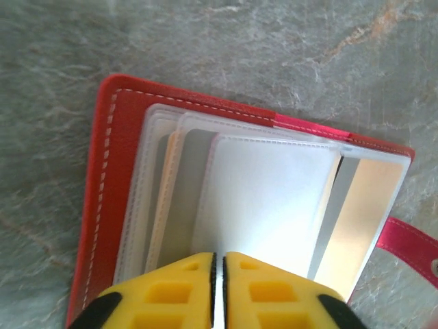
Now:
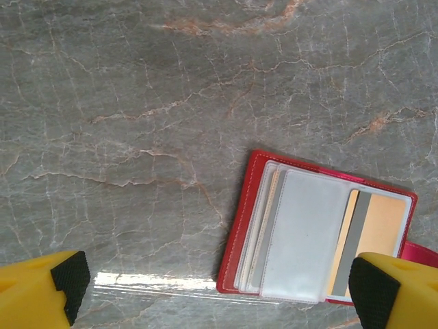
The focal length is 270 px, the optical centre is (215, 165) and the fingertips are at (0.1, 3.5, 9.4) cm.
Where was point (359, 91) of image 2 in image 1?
out of view
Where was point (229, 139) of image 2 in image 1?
[27, 42]
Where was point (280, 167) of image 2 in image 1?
[185, 121]
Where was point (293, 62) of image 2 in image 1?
out of view
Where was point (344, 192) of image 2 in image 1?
[327, 164]
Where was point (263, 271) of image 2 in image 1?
out of view
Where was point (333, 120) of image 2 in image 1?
[309, 4]
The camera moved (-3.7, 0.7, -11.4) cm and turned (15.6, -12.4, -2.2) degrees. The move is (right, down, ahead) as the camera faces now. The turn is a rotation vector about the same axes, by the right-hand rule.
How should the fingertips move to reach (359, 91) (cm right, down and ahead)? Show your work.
Same point in image 1: out of view, so can't triangulate
Depth ≈ 20.9 cm
Right of the camera ≈ 11.3 cm
Down from the camera ≈ -5.8 cm
Offset = (right, down, depth) − fingertips = (11.3, -5.8, 20.9) − (0.1, 3.5, 9.4) = (11.2, -9.3, 11.5) cm
Between the fingers? no
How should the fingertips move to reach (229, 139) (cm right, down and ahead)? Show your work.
Same point in image 1: (27, 42)
Lens distortion: small
Corrected for the turn = (27, 42) rotated by (-15.6, 12.4, 2.2) degrees = (116, 126)
Shift in x = 116 − 229 = -113 px
Pixels from centre = 116 − 215 = -99 px
Depth = (focal length × move right − pixels from centre × move ahead) / shift = (270 × (-3.7) − (-99) × (-11.4)) / (-113) = (-999 − 1128.6) / (-113) = -2127.6 / (-113) = 18.8 cm
Right of the camera = (x − centre x) × depth / focal length = (229 − 215) × 18.8 / 270 = 1.0 cm
Down from the camera = (y − centre y) × depth / focal length = (139 − 165) × 18.8 / 270 = -1.8 cm
Offset = (right, down, depth) − fingertips = (1.0, -1.8, 18.8) − (0.1, 3.5, 9.4) = (0.9, -5.3, 9.4) cm
Between the fingers? no
